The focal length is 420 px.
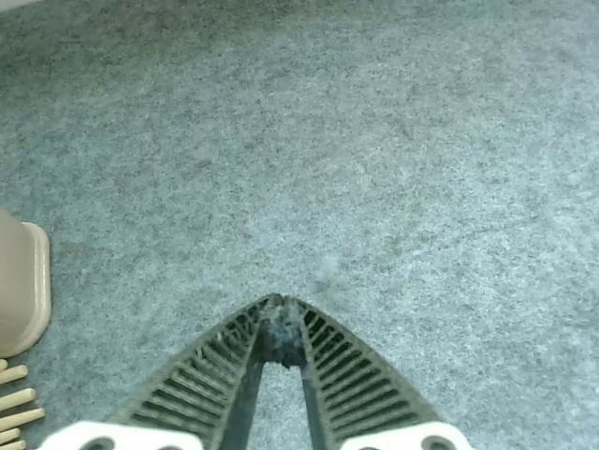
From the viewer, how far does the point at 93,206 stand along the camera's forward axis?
234mm

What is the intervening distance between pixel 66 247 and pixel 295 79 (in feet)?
0.550

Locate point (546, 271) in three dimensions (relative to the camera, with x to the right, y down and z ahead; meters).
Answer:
(0.113, 0.022, 0.203)

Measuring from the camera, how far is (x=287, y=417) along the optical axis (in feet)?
0.584

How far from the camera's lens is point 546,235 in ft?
0.697

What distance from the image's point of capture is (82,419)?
18.2cm

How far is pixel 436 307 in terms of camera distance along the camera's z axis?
198 millimetres

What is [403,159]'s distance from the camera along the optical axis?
24.0cm

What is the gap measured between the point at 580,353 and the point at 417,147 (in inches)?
5.11

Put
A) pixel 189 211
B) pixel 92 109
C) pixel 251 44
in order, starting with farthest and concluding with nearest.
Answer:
pixel 251 44, pixel 92 109, pixel 189 211

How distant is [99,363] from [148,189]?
9.4 centimetres

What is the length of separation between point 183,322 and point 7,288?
7.8cm

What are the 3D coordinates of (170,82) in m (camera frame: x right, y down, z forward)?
(-0.092, -0.094, 0.278)

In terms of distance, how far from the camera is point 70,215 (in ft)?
0.763

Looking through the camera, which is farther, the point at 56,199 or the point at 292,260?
the point at 56,199

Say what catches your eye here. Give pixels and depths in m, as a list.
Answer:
- desk [374, 141]: 0.248 m

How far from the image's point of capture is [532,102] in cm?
25.6

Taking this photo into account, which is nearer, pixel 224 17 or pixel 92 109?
pixel 92 109
